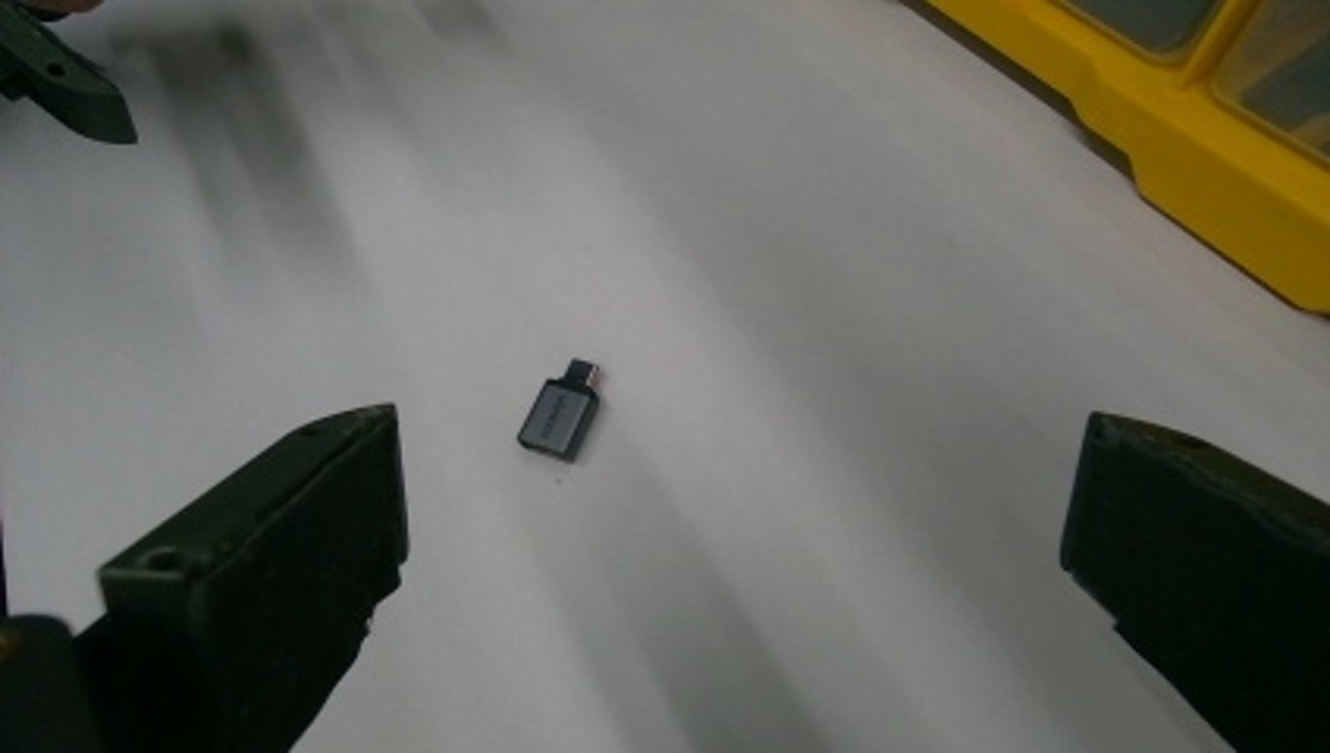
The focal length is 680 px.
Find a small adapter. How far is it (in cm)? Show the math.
Position in the image: (566, 406)
Endpoints: (544, 452), (586, 361)
Size in the image = sqrt((586 - 544)**2 + (452 - 361)**2) = 100 px
Physical size ~ 2.7 cm
Distance from the camera = focal length * physical size / size in the image = 680 * 2.7 / 100 = 18.4 cm
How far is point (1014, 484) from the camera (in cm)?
16.0
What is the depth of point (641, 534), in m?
0.163
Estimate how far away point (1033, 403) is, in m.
0.170
